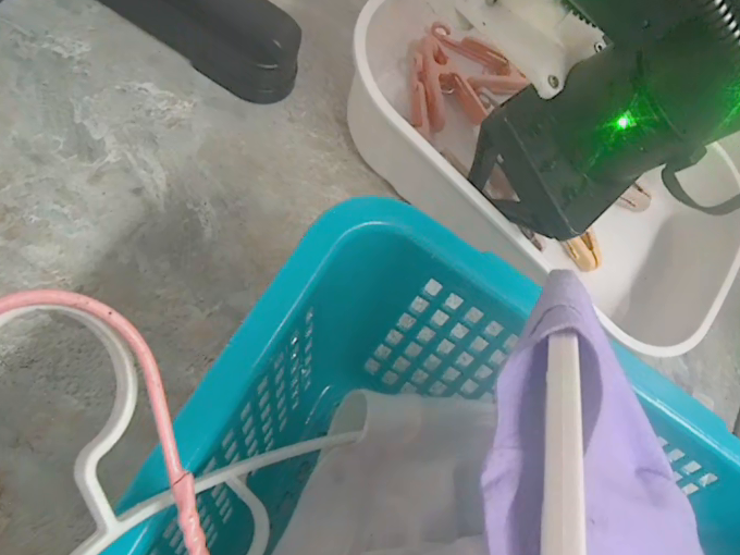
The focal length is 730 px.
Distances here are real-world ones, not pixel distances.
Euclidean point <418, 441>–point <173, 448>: 10.4 cm
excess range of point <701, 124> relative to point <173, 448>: 3.8 cm
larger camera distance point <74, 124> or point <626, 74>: point <74, 124>
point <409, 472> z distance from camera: 29.9 cm
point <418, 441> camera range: 30.3 cm
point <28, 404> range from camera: 34.2 cm
